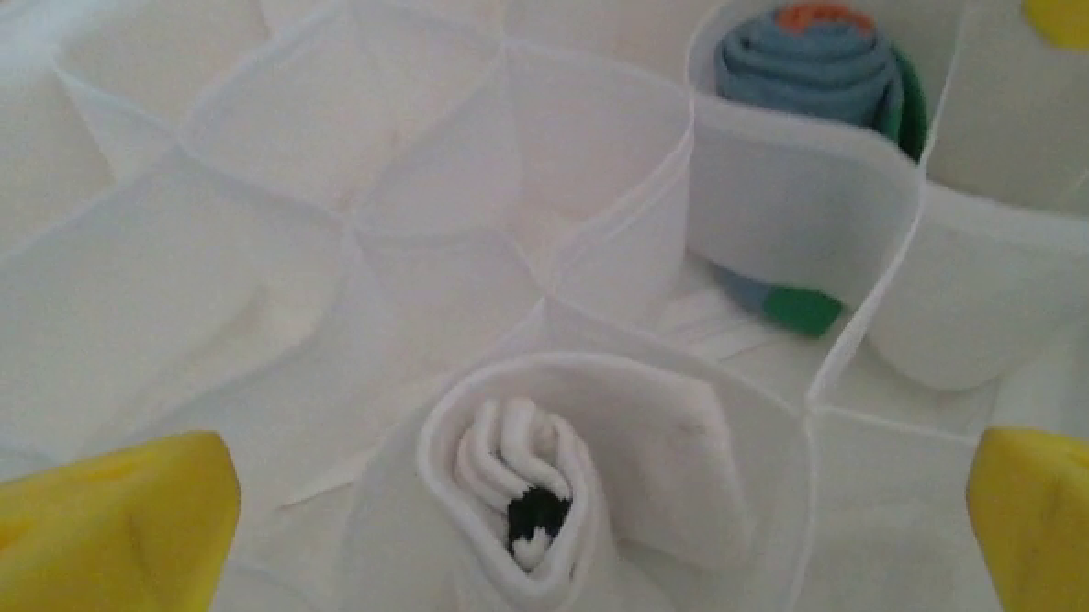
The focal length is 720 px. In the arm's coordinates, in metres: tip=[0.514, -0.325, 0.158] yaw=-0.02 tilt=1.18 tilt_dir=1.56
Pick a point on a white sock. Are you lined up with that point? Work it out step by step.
White sock: at (524, 487)
Where the gripper would land if lowered straight down: (609, 579)
Offset right in the image ≈ -0.016 m
Offset up in the image ≈ 0.017 m
Image right, in the arm's axes = (cos(yaw), sin(yaw)) = (cos(-0.02), sin(-0.02)) = (1.000, -0.020)
Image up, in the arm's axes = (-sin(yaw), cos(yaw)) = (0.020, 1.000)
Move = offset right × image right + offset up × image up = -0.016 × (1.000, -0.020) + 0.017 × (0.020, 1.000) = (-0.016, 0.017) m
Goal = tip + move = (0.514, -0.325) + (-0.016, 0.017) = (0.498, -0.308) m
Length of the move = √((-0.016)² + 0.017²) = 0.023 m
Lined up (within 0.02 m)? 0.023 ≥ 0.02, so no
